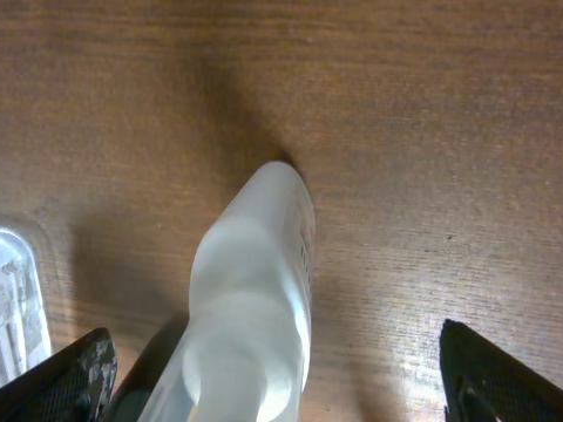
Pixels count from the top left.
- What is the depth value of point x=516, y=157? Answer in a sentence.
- The z-distance from the camera to point x=516, y=157 is 17.2 centimetres.
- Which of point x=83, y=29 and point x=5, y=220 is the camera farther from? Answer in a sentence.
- Of point x=83, y=29 and point x=5, y=220, the camera is farther from point x=5, y=220.
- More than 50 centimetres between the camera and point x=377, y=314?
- no
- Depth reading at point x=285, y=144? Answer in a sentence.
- The camera depth at point x=285, y=144 is 18.0 centimetres.
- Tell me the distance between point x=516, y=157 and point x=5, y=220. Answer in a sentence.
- Point x=5, y=220 lies at a distance from point x=516, y=157 of about 26.4 centimetres.
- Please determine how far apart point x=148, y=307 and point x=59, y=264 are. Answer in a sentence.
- The segment joining point x=148, y=307 and point x=59, y=264 has a length of 5.7 centimetres.
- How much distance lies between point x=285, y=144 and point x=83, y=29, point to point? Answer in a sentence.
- Point x=285, y=144 and point x=83, y=29 are 10.9 centimetres apart.
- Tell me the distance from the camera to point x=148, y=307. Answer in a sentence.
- The distance from the camera to point x=148, y=307 comes out to 21.4 centimetres.
